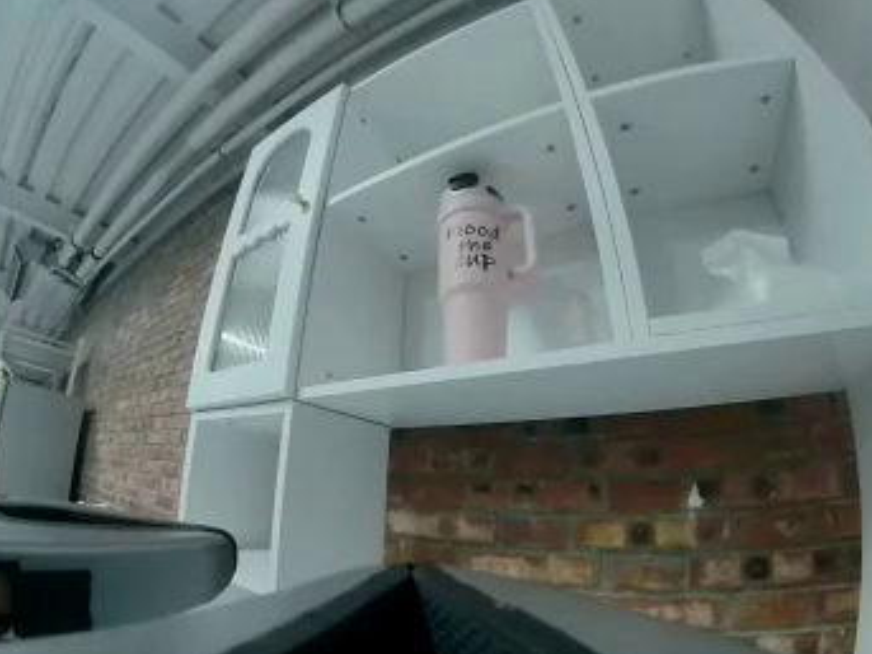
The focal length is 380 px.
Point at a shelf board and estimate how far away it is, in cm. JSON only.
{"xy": [619, 375], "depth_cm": 33.0}
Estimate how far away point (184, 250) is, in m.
1.732
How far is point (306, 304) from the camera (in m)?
0.526
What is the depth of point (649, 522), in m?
0.483
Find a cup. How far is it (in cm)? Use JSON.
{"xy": [471, 273], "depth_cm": 42.2}
